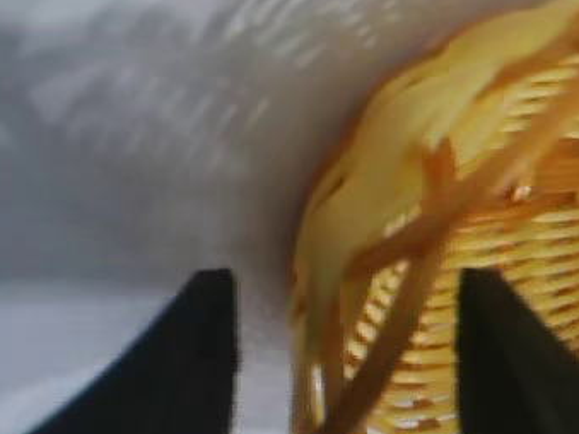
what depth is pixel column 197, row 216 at ~159 millimetres
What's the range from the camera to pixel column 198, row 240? ~162 millimetres
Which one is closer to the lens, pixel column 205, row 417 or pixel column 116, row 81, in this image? Pixel column 205, row 417
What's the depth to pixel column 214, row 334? ~106 millimetres
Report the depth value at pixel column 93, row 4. ~132 millimetres
